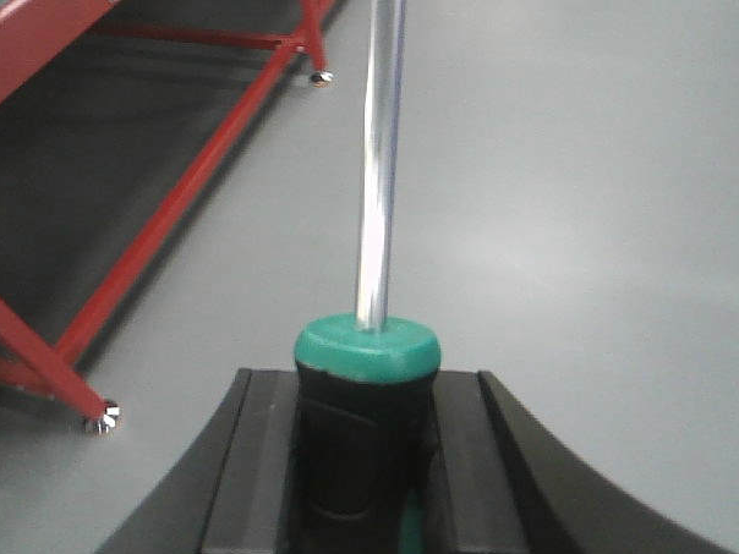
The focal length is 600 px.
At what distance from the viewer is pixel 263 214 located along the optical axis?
1.69 m

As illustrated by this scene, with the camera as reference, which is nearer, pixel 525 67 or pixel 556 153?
pixel 556 153

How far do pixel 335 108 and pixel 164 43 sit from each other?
81.3 cm

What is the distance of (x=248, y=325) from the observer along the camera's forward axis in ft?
4.79

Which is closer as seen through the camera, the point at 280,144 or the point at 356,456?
the point at 356,456

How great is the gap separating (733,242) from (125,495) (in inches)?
58.29

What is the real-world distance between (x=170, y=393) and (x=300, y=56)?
1.35 metres

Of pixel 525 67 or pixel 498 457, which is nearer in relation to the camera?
pixel 498 457

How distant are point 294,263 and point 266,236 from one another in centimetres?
13.3

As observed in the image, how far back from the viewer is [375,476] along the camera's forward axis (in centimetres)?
10.8

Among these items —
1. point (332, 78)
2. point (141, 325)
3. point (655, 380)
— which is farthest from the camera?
point (332, 78)

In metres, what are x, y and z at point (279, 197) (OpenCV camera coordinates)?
(-0.260, -0.231, 1.733)

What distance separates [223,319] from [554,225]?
872 millimetres

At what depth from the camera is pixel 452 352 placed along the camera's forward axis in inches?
53.49

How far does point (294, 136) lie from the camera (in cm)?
190.4

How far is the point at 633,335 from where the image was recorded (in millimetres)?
1339

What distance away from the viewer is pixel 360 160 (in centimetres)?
165.0

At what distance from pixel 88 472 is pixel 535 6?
83.10 inches

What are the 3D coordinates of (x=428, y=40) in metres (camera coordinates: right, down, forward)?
(0.217, -0.866, 2.181)

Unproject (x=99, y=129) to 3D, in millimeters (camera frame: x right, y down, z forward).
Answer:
(-890, -490, 1982)

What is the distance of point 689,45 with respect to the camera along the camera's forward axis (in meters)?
1.99

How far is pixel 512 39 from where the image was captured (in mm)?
2121

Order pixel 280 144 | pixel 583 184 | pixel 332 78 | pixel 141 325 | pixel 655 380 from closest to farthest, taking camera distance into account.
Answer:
pixel 655 380 → pixel 141 325 → pixel 583 184 → pixel 280 144 → pixel 332 78
